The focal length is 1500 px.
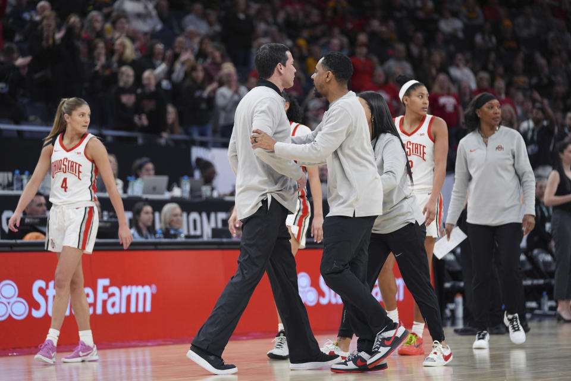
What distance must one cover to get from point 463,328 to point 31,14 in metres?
11.9

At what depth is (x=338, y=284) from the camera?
9.13 metres

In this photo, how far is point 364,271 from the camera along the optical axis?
9.73m

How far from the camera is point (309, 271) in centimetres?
1678

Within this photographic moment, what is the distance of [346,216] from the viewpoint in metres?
9.20

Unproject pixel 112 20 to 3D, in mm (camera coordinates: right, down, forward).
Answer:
(-2944, -2893, 25500)

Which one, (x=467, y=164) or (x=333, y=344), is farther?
(x=467, y=164)

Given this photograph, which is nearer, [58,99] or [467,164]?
[467,164]

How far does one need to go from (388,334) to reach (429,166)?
3055mm

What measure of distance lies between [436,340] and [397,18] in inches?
1188

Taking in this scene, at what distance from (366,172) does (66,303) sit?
3.46 m

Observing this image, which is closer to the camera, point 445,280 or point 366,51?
point 445,280

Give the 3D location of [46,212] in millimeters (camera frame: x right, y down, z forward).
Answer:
(-2904, 271, 18156)

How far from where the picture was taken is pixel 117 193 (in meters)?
11.8

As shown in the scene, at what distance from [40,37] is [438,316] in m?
13.3

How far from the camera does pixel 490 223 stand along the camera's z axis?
12945mm

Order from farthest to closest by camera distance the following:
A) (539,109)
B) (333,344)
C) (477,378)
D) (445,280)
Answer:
(539,109) → (445,280) → (333,344) → (477,378)

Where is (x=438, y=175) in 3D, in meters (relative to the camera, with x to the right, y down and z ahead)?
(1.21, -0.12, 11.83)

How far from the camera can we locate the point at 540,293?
21.4 meters

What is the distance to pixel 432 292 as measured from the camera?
10250 mm

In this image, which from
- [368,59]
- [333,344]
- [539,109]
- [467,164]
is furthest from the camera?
[368,59]

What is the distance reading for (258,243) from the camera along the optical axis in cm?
941

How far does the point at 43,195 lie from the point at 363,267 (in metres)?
9.32
